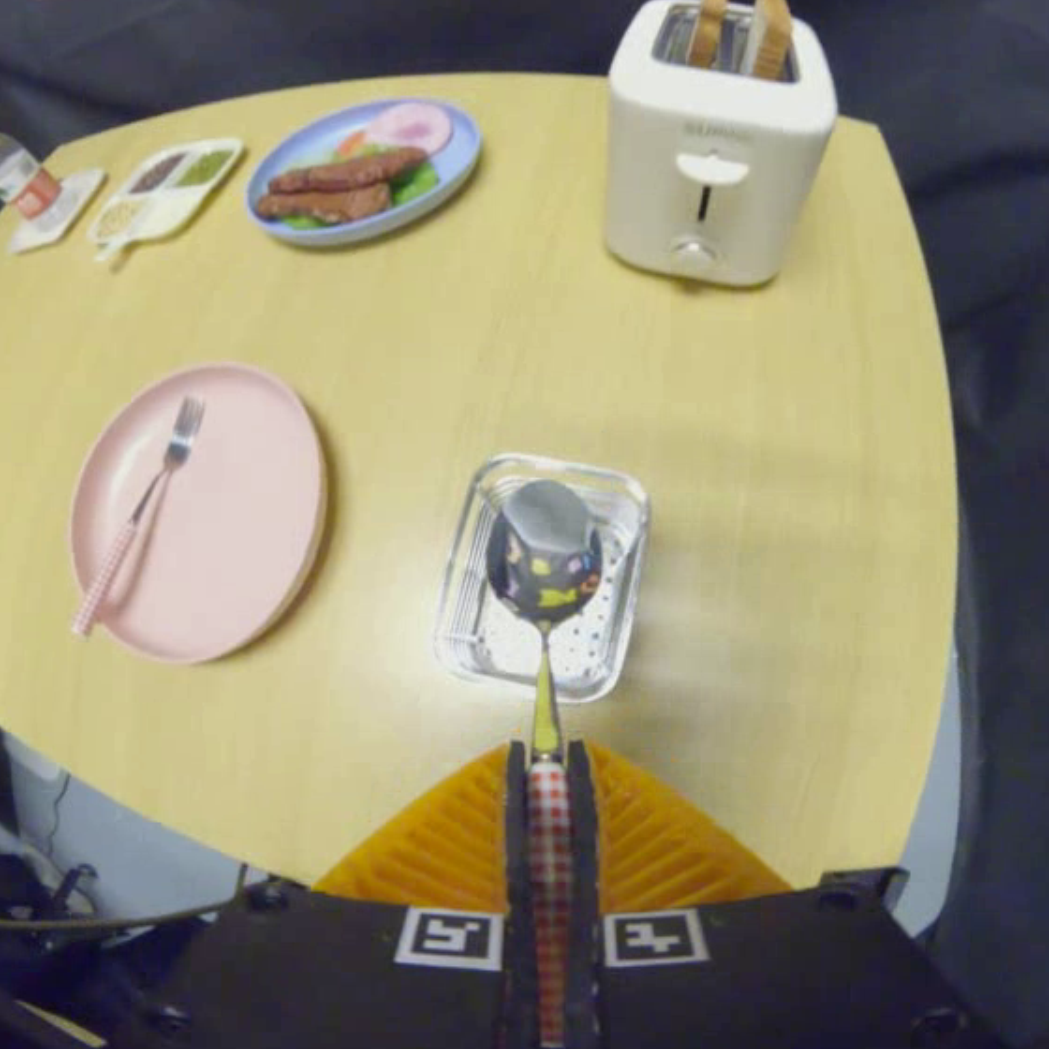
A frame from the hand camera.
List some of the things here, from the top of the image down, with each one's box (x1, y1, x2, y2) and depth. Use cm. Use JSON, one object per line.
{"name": "blue plate", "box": [245, 97, 481, 247], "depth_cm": 42.6}
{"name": "sausage", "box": [268, 146, 429, 195], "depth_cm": 39.5}
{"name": "sausage", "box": [255, 182, 390, 225], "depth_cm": 38.5}
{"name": "pink plate", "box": [69, 363, 326, 663], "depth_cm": 33.6}

